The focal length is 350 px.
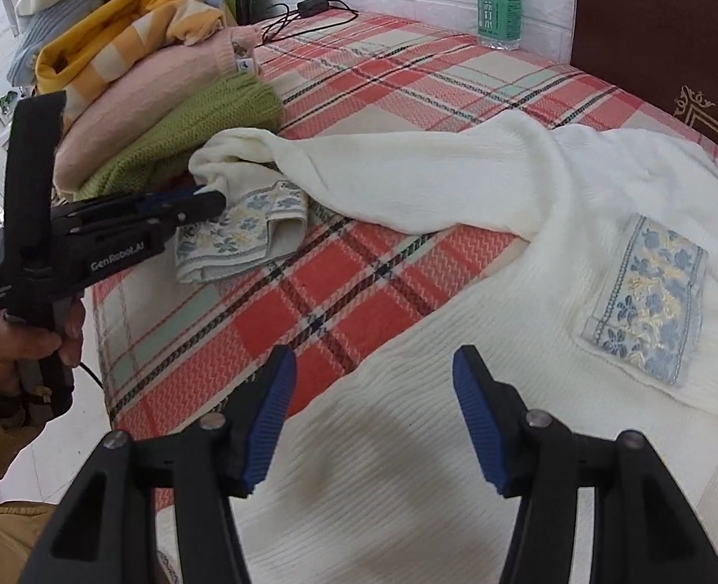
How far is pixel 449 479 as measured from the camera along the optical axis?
0.120 meters

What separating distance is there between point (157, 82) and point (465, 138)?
0.260 metres

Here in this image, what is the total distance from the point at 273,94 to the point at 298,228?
133 millimetres

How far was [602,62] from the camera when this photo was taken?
0.903 ft

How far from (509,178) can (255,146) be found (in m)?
0.182

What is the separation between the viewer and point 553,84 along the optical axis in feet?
0.903

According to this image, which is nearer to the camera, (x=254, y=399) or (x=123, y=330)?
(x=254, y=399)

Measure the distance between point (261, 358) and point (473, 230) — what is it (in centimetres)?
14.0

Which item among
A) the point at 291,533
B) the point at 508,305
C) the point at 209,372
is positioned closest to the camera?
the point at 291,533

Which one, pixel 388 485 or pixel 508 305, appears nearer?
pixel 388 485

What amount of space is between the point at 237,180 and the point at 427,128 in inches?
6.20

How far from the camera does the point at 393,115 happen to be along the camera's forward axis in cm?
27.9

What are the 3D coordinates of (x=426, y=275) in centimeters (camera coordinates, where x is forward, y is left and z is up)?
(18.5, -3.6, 0.9)

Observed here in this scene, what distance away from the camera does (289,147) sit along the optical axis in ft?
0.770

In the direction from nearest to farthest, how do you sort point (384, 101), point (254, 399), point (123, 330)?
point (254, 399)
point (123, 330)
point (384, 101)

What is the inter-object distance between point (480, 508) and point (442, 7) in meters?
0.649

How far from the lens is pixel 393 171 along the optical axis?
0.742 ft

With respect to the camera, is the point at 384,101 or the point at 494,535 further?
the point at 384,101

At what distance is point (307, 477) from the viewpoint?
132 mm

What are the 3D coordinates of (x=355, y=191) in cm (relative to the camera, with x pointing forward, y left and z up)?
(22.4, 0.3, 6.6)

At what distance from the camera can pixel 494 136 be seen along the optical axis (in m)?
0.229

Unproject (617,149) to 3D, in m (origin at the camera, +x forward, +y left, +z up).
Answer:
(0.196, -0.201, 0.107)

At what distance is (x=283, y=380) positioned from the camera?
0.103 m
